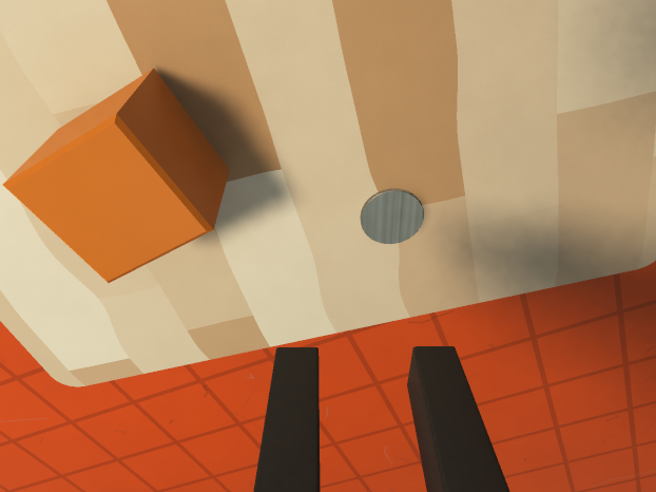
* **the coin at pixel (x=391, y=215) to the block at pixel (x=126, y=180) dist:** 9.4 cm
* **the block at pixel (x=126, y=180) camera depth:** 13.1 cm
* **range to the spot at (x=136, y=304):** 21.0 cm
